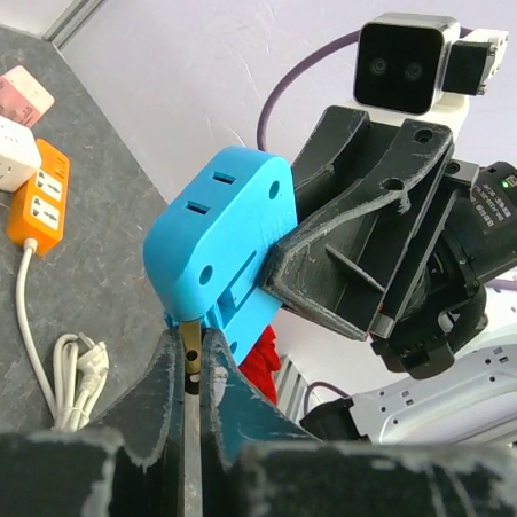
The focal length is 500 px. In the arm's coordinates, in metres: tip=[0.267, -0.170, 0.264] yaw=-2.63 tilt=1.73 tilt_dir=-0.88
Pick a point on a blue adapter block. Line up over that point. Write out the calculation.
Blue adapter block: pixel (230, 214)
Where the gripper would land: (194, 338)
Gap right in the image ≈ -0.020 m, after correcting for the viewing angle (in raw pixels, the point is right of the landing spot)
Gap up in the image ≈ 0.010 m
Image right, in the arm's axes = (cos(yaw), sin(yaw)) = (cos(-2.63), sin(-2.63)) = (-0.872, -0.490)
Image up, in the arm's axes = (-sin(yaw), cos(yaw)) = (0.490, -0.872)
Move = gap right × image right + gap up × image up = -0.020 × (-0.872, -0.490) + 0.010 × (0.490, -0.872) = (0.022, 0.001) m
Target = tip + move = (0.267, -0.170) + (0.022, 0.001) = (0.289, -0.169) m
Distance to move = √(0.022² + 0.001²) = 0.022 m
Lined up to begin with (within 0.02 m)? 0.022 ≥ 0.02, so no
